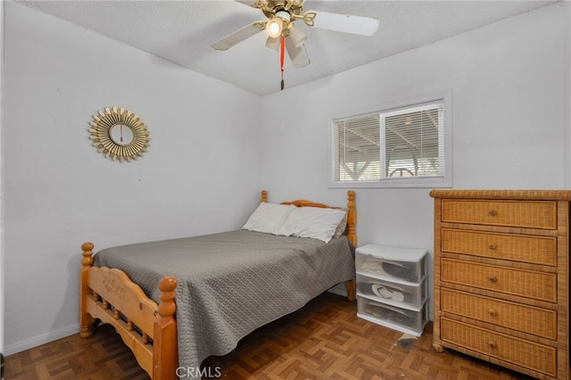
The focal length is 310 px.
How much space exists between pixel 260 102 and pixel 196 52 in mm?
1239

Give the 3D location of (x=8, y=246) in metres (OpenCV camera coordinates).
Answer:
(-1.86, 0.38, 2.06)

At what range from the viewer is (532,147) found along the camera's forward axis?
213cm

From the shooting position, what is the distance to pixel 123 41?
256cm

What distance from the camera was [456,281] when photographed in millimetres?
1998

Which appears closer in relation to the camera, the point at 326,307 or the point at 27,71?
the point at 27,71

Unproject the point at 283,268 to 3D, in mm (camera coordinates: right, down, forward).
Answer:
(-16, 552, 2168)

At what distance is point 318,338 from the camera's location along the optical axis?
2248mm

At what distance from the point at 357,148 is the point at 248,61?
1.35m

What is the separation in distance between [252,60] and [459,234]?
7.39ft

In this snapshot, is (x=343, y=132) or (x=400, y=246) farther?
(x=343, y=132)

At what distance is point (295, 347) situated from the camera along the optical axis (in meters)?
2.14

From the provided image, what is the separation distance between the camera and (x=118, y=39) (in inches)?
99.6

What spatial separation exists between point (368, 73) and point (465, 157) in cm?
118

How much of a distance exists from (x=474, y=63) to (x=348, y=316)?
225 cm

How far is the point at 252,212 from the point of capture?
371 centimetres

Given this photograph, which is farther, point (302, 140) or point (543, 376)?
point (302, 140)

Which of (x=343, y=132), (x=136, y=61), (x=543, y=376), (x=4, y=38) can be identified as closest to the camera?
(x=543, y=376)

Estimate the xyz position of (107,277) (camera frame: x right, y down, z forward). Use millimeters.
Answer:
(-1137, 561, 1959)

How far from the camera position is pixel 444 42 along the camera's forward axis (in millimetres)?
2496

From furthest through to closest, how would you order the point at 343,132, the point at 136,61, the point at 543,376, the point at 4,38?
the point at 343,132
the point at 136,61
the point at 4,38
the point at 543,376

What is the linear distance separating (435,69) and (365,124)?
0.75m

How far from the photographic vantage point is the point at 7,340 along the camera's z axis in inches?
81.0
